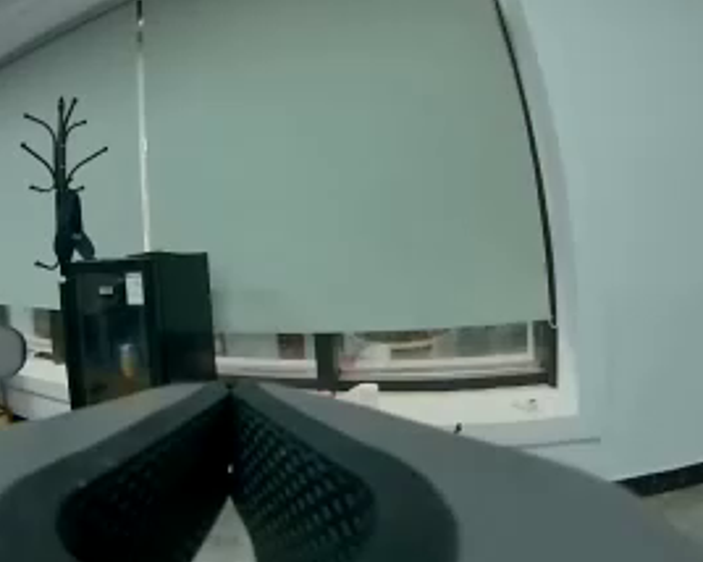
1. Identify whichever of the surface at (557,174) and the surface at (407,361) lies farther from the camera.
The surface at (407,361).
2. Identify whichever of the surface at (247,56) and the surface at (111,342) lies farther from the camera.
The surface at (247,56).
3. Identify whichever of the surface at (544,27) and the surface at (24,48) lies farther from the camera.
The surface at (24,48).
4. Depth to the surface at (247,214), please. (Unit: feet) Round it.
About 5 feet.
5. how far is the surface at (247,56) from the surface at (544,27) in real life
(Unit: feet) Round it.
About 4 feet.
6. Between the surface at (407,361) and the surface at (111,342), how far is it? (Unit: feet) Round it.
About 4 feet.
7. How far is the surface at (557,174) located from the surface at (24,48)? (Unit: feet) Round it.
About 10 feet.
